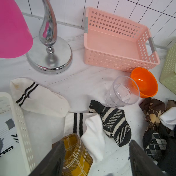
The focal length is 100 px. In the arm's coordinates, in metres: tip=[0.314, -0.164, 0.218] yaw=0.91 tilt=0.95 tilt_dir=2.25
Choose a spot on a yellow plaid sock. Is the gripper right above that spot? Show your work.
Yellow plaid sock: pixel (77, 154)
Spot straight below the gripper: (72, 140)
Error right in the picture ≈ 0.008 m
Error up in the picture ≈ -0.022 m
Picture right, in the arm's axes = (cos(yaw), sin(yaw)) = (cos(0.91), sin(0.91)) = (0.614, 0.790)
Picture up, in the arm's axes = (-sin(yaw), cos(yaw)) = (-0.790, 0.614)
Move = error right × picture right + error up × picture up = 0.008 × (0.614, 0.790) + (-0.022) × (-0.790, 0.614) = (0.022, -0.007) m
New position = tip + move = (0.314, -0.164) + (0.022, -0.007) = (0.336, -0.171) m
Length of the move = √(0.022² + (-0.007)²) = 0.023 m
Lined up (within 0.02 m)? 0.023 ≥ 0.02, so no
